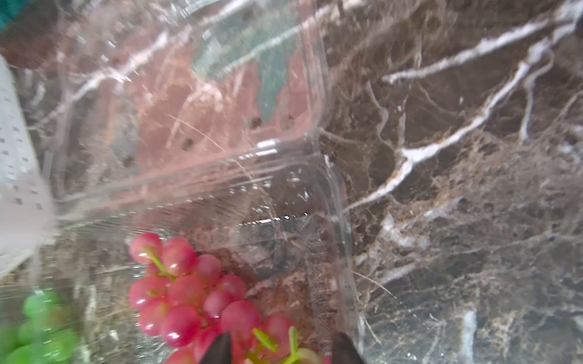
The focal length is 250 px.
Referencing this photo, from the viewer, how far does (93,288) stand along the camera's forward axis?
0.183m

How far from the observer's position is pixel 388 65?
0.529ft

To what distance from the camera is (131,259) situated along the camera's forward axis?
0.180m

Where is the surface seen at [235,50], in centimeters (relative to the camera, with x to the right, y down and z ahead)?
(-4.1, -8.8, 18.9)

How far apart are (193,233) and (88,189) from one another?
106mm

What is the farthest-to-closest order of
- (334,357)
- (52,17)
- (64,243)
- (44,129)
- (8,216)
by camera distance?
(52,17), (44,129), (64,243), (8,216), (334,357)

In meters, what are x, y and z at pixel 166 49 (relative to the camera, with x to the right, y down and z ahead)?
(-0.100, -0.098, 0.204)

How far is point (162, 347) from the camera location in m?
0.163

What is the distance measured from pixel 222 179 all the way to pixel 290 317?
0.094 metres

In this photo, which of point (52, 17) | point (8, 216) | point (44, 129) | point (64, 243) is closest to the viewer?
point (8, 216)

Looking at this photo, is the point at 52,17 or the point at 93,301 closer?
the point at 93,301

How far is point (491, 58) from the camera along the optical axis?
149 millimetres

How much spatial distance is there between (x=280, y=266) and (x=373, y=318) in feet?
0.193

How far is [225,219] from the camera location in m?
0.168

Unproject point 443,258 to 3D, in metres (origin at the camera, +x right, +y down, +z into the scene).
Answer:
(0.080, 0.038, 0.137)

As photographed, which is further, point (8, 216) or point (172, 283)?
point (8, 216)

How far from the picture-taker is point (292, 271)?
0.153m

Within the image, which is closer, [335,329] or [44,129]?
[335,329]

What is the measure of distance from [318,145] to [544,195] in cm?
11.6

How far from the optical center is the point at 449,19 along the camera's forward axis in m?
0.158

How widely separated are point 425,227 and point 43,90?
1.097 ft

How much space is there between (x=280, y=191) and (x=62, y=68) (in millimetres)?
238

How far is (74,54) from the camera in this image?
0.228m
